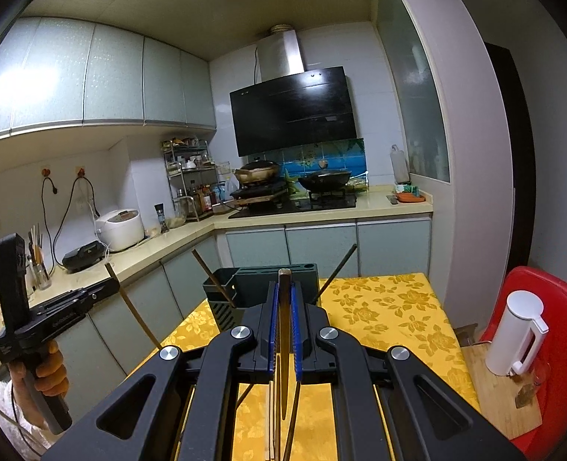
point (146, 149) observed depth: 1.249 metres
point (301, 247) observed depth: 1.188 metres
point (140, 295) camera distance: 0.788 metres
sensor-to-point (376, 157) distance: 1.433 metres
